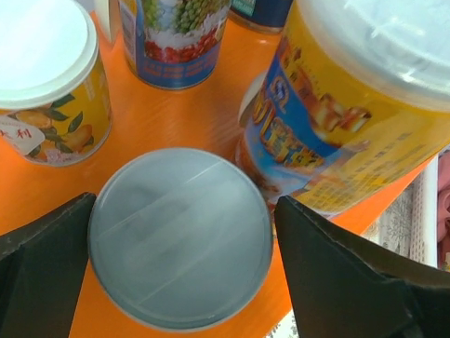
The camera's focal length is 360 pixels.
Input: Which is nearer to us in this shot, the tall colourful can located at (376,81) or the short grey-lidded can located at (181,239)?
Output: The tall colourful can is in front.
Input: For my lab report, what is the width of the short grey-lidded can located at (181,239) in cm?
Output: 6.6 cm, roughly.
